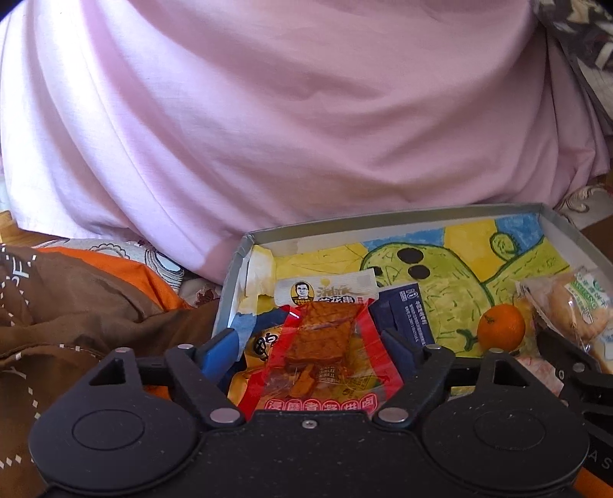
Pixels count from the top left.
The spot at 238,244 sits 28.0 cm from the camera.
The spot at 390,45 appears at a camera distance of 22.3 cm.
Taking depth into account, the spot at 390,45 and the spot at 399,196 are 16.5 cm apart.
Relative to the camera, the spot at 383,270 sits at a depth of 25.3 cm.
